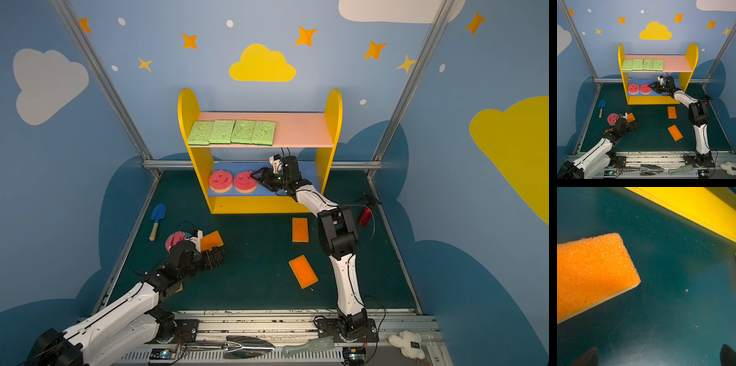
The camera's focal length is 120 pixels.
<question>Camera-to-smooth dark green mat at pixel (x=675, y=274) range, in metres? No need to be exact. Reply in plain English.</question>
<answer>In camera coordinates, the smooth dark green mat at pixel (x=675, y=274) has a depth of 0.21 metres.</answer>
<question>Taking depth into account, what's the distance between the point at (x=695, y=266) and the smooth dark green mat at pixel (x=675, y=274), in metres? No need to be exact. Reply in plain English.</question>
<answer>The estimated distance from the smooth dark green mat at pixel (x=675, y=274) to the point at (x=695, y=266) is 0.06 metres.</answer>
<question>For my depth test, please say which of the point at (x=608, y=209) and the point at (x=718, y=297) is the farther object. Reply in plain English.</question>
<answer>Between the point at (x=718, y=297) and the point at (x=608, y=209), the one that lies farther from the camera is the point at (x=718, y=297).</answer>
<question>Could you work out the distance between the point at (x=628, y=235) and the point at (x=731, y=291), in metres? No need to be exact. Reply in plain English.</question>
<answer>distance from the point at (x=628, y=235) to the point at (x=731, y=291) is roughly 0.27 metres</answer>
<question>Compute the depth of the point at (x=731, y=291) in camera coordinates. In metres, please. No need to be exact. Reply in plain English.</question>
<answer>The point at (x=731, y=291) is at a depth of 0.27 metres.</answer>
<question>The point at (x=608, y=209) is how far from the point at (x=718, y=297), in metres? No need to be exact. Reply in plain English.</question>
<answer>The distance of the point at (x=718, y=297) from the point at (x=608, y=209) is about 0.26 metres.</answer>
